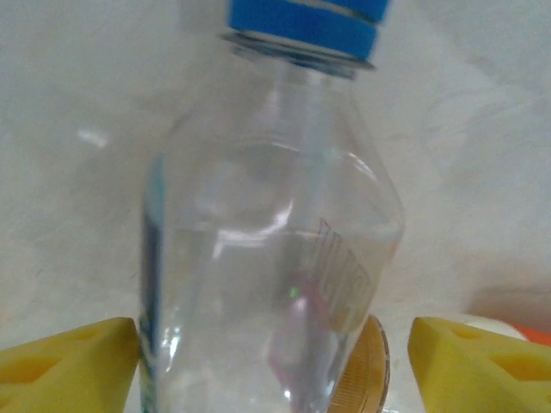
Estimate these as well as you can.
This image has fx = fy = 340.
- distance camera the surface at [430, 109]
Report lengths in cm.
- 10.4 cm.
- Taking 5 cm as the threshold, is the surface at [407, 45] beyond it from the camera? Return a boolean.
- True
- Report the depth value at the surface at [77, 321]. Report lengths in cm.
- 13.1 cm.
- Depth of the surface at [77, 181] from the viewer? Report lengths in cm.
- 10.4 cm.
